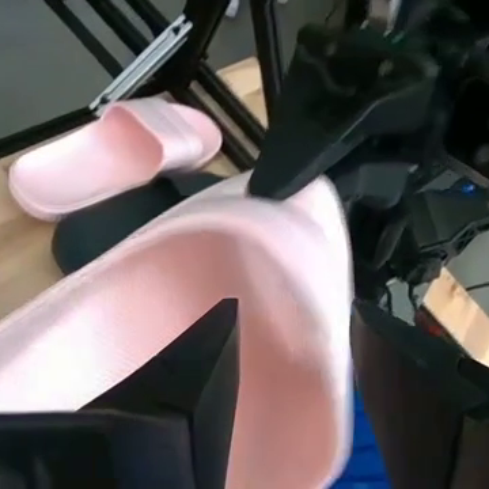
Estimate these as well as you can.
Side of the pink slide @ <152, 136> with respect to the end effector: left or right? Tell me briefly.
Left, judging by the image.

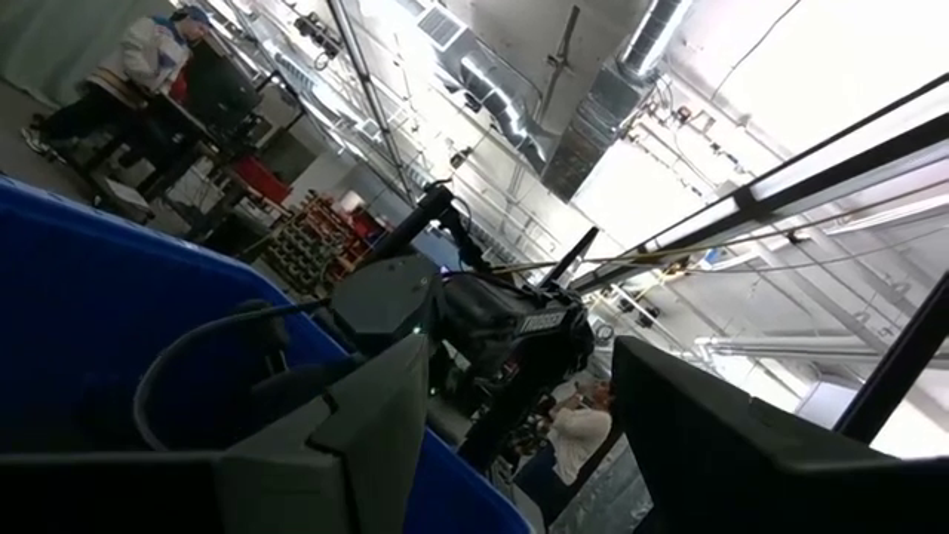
Side of the bin @ <110, 287> with respect to the end effector: left or right? Tell me briefly.
Left, judging by the image.

